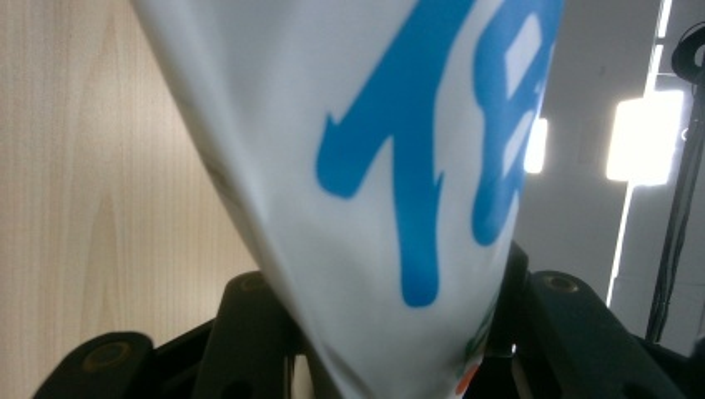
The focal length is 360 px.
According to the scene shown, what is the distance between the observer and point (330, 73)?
0.051 m

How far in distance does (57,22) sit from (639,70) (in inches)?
73.44

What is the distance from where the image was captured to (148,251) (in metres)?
0.214

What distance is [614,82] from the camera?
1460mm

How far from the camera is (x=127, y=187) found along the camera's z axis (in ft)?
0.628

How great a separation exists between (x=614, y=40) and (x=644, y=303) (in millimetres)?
1146

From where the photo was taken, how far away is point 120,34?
0.178 meters

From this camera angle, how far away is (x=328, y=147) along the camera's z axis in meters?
0.054

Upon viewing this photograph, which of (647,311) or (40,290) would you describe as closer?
(40,290)

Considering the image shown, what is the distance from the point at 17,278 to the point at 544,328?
0.574ft

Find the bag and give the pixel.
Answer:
(374, 167)

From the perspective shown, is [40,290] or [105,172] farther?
[105,172]

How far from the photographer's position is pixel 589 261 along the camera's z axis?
1616 millimetres

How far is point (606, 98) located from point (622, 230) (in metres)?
0.570

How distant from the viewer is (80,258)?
0.163 m

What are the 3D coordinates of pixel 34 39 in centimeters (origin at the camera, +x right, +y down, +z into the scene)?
(-11.9, -6.0, 13.5)

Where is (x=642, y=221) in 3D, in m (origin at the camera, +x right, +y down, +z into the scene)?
(1.253, 0.098, 1.545)

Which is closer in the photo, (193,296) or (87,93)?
(87,93)
